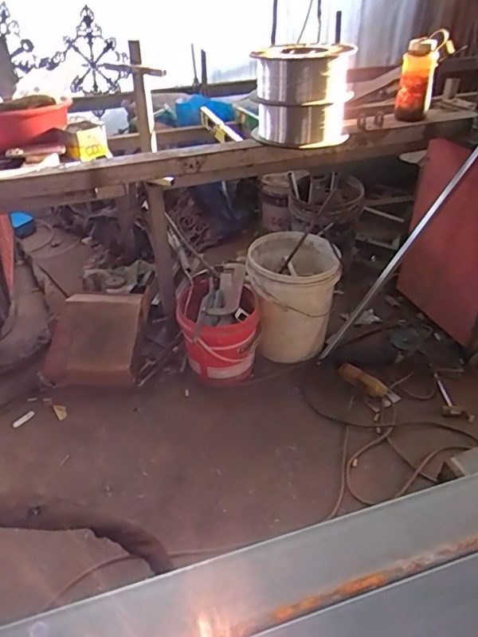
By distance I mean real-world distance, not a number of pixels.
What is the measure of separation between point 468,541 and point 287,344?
122.3 cm

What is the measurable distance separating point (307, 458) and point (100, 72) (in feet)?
6.686

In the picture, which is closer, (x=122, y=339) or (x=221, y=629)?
(x=221, y=629)

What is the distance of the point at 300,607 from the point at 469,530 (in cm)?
11.5

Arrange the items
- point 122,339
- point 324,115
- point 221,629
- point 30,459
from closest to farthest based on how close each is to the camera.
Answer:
point 221,629 → point 324,115 → point 30,459 → point 122,339

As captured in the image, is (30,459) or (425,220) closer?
(30,459)

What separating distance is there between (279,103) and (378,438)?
3.057ft

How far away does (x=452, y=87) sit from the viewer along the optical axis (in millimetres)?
1637

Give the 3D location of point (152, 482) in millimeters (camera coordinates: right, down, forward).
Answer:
(-230, 436, 1242)

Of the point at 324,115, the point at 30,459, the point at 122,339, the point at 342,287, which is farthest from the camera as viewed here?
the point at 342,287

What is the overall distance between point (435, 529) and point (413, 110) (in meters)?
1.265

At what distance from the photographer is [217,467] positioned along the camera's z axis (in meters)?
1.274

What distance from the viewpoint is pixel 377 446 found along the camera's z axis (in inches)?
51.01

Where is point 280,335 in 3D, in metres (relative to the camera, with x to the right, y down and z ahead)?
(0.134, 0.055, 1.488)

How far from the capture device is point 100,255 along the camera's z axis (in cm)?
203.5

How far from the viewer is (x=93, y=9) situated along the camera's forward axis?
6.905ft

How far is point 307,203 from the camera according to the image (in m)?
1.721

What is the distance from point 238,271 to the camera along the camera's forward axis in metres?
1.543

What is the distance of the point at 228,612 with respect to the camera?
25.5 centimetres

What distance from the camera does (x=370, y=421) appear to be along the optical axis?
1.372 metres

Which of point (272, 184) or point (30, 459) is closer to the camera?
point (30, 459)

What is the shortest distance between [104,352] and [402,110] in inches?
44.50

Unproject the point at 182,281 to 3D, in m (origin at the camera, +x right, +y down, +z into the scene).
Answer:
(-0.195, -0.127, 1.597)
